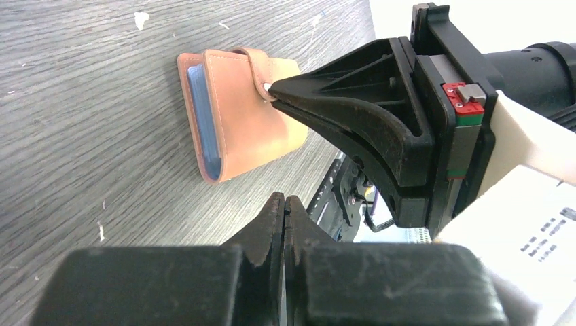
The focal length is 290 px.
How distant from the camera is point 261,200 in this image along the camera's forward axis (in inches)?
8.98

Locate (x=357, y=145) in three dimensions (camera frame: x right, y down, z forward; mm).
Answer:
(35, -10, 147)

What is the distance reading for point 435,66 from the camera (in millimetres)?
117

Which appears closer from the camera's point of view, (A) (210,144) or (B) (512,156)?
(B) (512,156)

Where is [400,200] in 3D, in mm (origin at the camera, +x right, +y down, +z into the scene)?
(46, 14, 119)

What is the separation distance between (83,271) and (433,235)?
135 millimetres

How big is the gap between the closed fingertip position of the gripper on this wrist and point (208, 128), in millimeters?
61

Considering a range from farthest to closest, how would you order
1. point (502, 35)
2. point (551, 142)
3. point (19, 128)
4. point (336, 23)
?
1. point (502, 35)
2. point (336, 23)
3. point (19, 128)
4. point (551, 142)

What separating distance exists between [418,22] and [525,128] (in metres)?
0.091

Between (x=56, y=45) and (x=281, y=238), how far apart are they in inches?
4.60

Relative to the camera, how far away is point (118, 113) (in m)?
0.135

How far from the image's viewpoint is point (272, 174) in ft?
0.795

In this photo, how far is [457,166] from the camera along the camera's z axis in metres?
0.104

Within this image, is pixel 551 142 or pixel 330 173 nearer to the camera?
pixel 551 142

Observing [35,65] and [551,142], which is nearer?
[551,142]

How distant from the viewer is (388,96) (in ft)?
0.498

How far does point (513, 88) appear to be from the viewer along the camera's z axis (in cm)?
11.6

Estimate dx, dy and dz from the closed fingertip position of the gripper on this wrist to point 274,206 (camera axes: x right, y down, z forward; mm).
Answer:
(-3, -1, -28)

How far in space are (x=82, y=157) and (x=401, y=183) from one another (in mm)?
130

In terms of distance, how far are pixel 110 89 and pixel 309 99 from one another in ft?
0.321

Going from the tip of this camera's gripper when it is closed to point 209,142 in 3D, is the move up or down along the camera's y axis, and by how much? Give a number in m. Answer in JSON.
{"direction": "up", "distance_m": 0.031}

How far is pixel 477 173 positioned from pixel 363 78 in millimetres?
82

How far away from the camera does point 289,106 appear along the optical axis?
183 millimetres

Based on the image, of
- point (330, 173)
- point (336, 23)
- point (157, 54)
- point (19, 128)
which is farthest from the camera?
point (336, 23)

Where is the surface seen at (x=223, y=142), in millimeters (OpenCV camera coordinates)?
(-35, -13, 162)

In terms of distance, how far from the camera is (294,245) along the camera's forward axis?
0.262 ft

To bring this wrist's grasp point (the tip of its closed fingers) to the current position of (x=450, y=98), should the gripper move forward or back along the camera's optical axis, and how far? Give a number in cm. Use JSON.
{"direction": "back", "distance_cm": 5.1}
